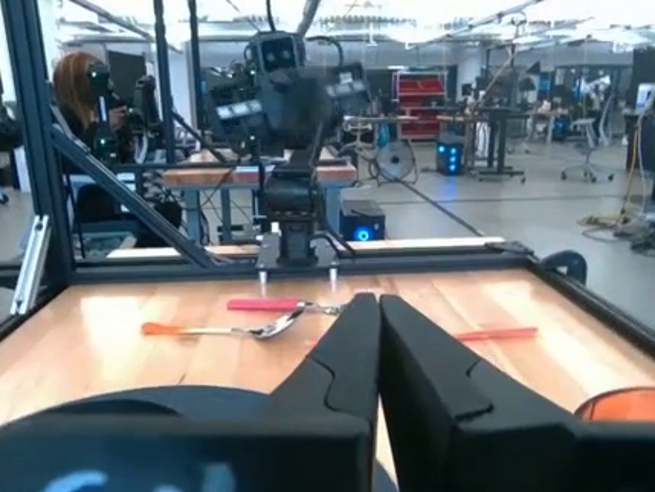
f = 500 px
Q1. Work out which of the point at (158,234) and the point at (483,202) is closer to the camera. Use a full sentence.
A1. Comparing the point at (158,234) with the point at (483,202), the nearer to the camera is the point at (158,234).

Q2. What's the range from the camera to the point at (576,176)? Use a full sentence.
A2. The estimated depth of the point at (576,176) from the camera is 512 cm.

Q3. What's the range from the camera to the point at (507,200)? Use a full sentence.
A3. The distance between the lens and the point at (507,200) is 451 cm.

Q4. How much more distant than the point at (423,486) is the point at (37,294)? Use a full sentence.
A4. The additional distance from the camera to the point at (37,294), beyond the point at (423,486), is 61 cm.

